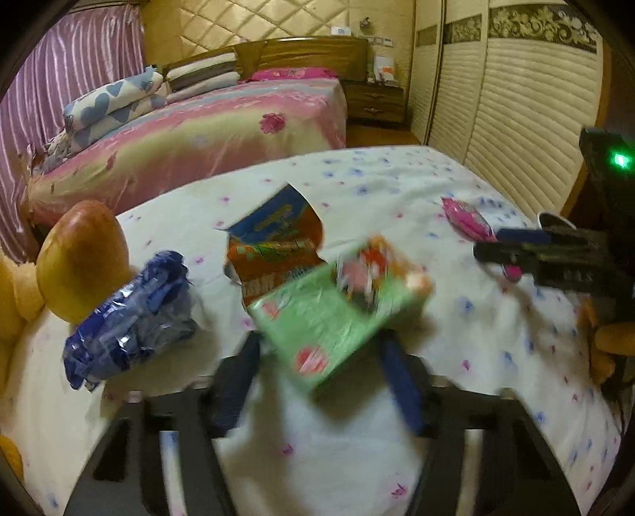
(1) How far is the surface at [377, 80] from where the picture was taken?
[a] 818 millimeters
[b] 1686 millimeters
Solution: b
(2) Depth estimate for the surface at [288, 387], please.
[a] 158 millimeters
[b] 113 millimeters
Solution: b
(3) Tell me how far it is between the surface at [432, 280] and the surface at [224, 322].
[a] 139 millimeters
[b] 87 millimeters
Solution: a
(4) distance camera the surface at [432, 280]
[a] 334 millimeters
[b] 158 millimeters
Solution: b
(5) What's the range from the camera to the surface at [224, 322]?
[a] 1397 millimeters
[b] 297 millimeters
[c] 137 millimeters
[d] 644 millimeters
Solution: c
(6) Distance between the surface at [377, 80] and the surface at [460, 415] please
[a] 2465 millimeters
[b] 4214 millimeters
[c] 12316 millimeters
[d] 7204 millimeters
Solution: a
